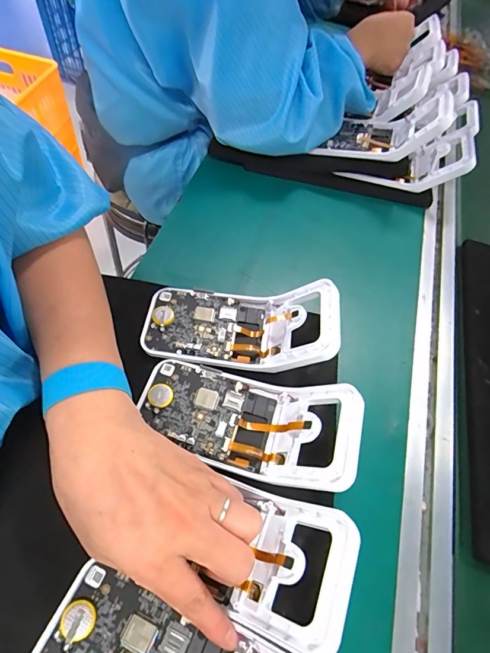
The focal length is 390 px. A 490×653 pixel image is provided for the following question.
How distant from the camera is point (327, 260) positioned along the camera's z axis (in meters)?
0.481

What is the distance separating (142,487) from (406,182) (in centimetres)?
47.3

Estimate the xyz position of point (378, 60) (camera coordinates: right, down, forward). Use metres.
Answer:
(0.195, -0.390, 0.570)

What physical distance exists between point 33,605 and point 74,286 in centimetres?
21.6

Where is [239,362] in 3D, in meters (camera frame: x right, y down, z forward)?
(-0.005, 0.032, 0.344)

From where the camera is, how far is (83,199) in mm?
328

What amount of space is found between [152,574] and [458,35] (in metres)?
1.078

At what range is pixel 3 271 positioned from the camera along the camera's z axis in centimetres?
23.6

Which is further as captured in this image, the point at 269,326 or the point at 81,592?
the point at 269,326

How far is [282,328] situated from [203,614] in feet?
0.703

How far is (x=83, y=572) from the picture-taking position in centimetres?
25.0

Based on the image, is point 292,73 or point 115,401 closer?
point 115,401

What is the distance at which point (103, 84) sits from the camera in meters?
0.544

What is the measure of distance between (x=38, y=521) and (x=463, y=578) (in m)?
0.307

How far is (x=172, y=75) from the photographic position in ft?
1.583

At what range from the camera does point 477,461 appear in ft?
1.087

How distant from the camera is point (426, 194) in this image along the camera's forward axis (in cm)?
50.8

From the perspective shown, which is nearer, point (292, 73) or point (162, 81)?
point (292, 73)

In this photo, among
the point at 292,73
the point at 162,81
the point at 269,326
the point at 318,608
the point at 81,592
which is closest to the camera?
the point at 318,608

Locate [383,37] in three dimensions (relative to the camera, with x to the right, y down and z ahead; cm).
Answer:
(18.6, -38.9, 52.3)

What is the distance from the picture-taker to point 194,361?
1.116 ft

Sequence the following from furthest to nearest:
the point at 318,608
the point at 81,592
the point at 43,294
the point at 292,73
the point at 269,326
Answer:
the point at 292,73
the point at 269,326
the point at 43,294
the point at 81,592
the point at 318,608

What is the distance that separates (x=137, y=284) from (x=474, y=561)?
0.371 metres
